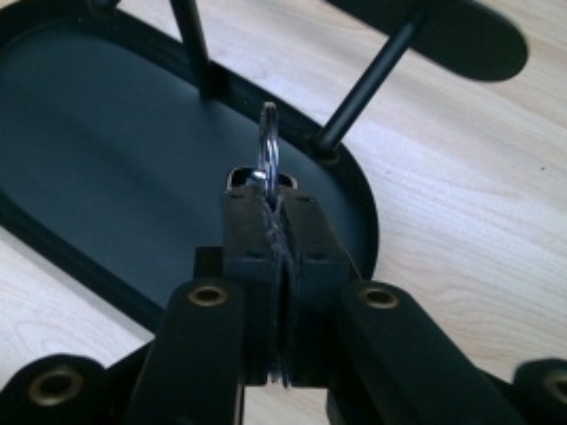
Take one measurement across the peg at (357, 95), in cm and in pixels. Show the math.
True size ≈ 4.0 cm
Opposite edges: (318, 151), (418, 13)
Size in the image = √((418 − 318)² + (151 − 13)²) = 170 px
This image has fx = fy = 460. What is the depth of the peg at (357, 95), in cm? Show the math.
Distance from the camera = focal length × true size ÷ size in the image = 460 × 4.0 ÷ 170 = 10.8 cm
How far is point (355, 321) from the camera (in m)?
0.07
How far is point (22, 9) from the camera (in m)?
0.30
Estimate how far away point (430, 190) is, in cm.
28.8
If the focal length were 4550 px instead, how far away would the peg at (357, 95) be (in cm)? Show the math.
Distance from the camera = focal length × true size ÷ size in the image = 4550 × 4.0 ÷ 170 = 107.1 cm
